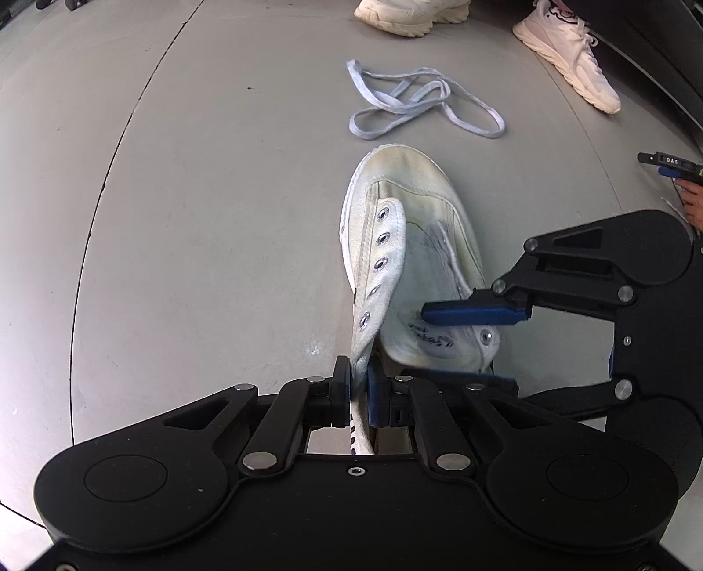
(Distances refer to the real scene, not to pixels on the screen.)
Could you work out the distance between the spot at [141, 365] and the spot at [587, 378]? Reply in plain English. Straight-line distance, the spot at [141, 365] to the spot at [587, 378]: 340 millimetres.
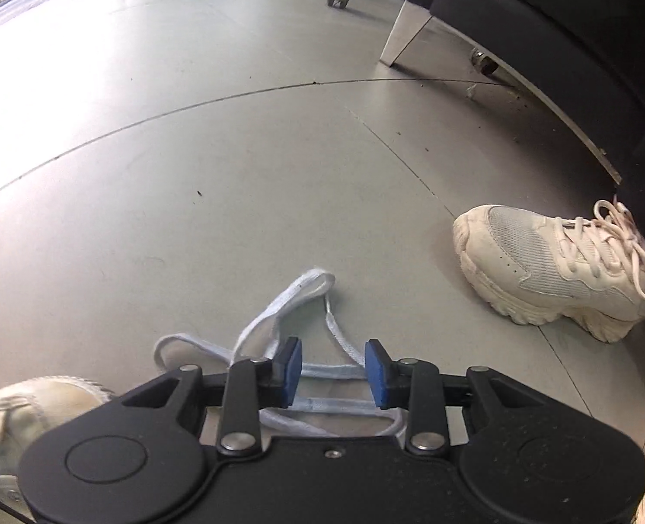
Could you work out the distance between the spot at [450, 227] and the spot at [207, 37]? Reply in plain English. Straight-line distance, the spot at [450, 227] to the spot at [207, 37]: 449 millimetres.
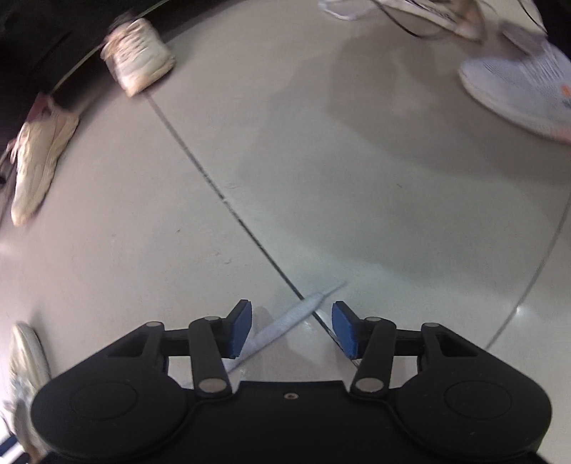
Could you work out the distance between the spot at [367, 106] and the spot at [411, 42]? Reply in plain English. Straight-line distance, the spot at [367, 106] to the spot at [411, 42]: 154 millimetres.
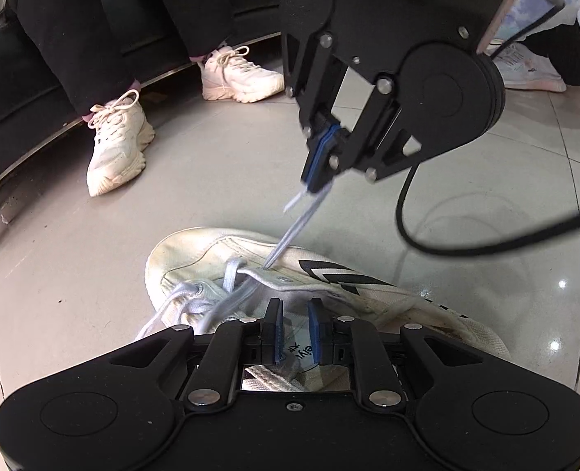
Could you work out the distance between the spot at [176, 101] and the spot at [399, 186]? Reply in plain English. Straight-line distance, the spot at [176, 101] to the spot at [399, 186]: 675 millimetres.
